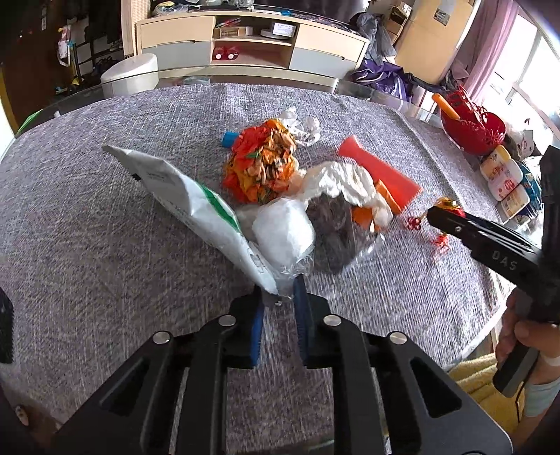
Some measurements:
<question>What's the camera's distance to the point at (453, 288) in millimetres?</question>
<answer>about 158 millimetres</answer>
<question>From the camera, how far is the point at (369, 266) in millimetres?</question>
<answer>about 153 millimetres</answer>
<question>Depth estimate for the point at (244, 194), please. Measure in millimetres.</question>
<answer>about 140 millimetres</answer>
